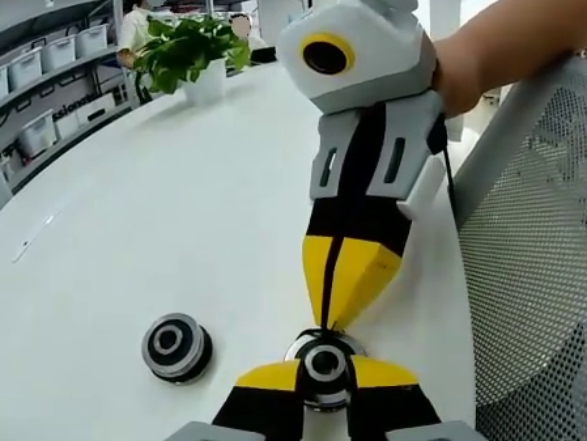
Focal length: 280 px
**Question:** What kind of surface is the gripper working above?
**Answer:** It is working above a smooth white tabletop.

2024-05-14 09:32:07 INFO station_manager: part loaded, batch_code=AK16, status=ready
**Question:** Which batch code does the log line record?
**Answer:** AK16

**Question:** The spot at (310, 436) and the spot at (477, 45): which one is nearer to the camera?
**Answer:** spot at (310, 436)

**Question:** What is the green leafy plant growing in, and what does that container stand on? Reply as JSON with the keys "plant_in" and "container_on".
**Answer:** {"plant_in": "white pot", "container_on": "white table"}

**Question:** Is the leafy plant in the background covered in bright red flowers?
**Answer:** No, it isn't.

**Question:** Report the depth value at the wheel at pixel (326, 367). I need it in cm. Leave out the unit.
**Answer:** 12.2

